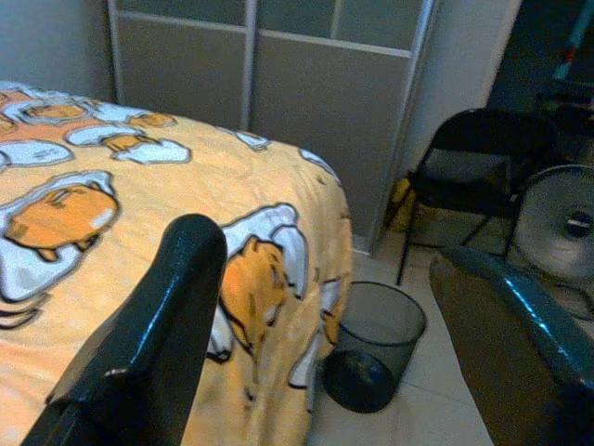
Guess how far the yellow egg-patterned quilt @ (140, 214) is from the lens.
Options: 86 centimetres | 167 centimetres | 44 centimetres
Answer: 44 centimetres
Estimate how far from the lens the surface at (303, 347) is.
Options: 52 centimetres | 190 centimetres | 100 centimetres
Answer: 52 centimetres
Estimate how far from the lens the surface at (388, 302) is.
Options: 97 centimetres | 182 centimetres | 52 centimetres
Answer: 97 centimetres
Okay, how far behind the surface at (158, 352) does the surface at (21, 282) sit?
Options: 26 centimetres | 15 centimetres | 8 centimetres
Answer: 26 centimetres
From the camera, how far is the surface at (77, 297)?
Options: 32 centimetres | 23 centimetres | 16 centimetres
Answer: 32 centimetres
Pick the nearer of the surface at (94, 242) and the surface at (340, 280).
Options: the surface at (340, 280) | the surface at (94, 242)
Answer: the surface at (94, 242)
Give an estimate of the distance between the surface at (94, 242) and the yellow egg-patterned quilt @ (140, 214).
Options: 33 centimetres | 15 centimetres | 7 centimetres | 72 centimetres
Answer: 7 centimetres
